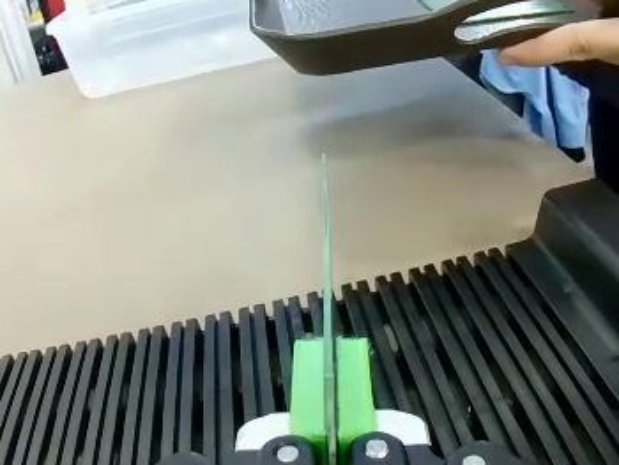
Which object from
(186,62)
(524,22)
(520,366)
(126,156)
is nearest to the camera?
(520,366)

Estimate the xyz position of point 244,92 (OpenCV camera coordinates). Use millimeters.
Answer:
(-66, -142, 639)

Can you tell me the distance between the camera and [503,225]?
1.118 ft

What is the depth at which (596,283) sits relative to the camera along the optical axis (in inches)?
9.26

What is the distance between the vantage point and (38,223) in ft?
1.501

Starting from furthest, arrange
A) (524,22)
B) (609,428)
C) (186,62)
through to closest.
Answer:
(186,62)
(524,22)
(609,428)

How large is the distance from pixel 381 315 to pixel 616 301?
0.101 meters

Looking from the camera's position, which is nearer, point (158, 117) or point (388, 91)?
point (388, 91)

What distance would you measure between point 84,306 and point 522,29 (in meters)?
0.287

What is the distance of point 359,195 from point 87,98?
0.478m

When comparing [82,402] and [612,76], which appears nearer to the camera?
[82,402]

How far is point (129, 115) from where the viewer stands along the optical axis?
64.9 centimetres

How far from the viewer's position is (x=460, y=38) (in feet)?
1.082

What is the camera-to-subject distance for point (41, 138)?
64.7 centimetres

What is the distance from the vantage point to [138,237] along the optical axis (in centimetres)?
40.8

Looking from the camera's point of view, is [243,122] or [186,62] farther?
[186,62]

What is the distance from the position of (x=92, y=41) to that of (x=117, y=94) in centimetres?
7.3

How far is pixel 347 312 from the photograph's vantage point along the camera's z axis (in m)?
0.278

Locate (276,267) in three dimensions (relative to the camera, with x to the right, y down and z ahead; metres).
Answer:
(-0.018, 0.020, 0.350)

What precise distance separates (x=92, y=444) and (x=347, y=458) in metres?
0.150

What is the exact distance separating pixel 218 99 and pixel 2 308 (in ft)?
1.114

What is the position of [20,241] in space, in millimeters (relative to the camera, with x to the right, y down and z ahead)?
(-213, 8, 438)

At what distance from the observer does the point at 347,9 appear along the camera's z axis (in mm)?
490
